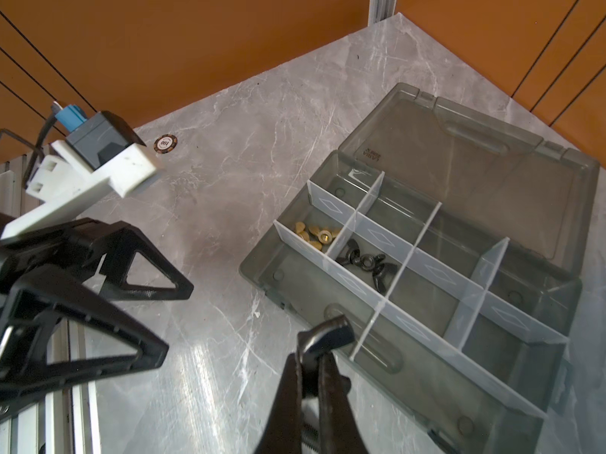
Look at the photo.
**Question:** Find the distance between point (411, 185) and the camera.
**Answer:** 36.0 centimeters.

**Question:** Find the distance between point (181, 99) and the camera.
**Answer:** 53.3 centimeters.

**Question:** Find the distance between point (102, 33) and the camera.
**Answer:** 40.6 centimeters.

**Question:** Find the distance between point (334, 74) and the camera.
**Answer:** 47.8 centimeters.

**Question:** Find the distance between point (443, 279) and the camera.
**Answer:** 27.8 centimeters.

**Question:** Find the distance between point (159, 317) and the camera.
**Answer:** 32.8 centimeters.

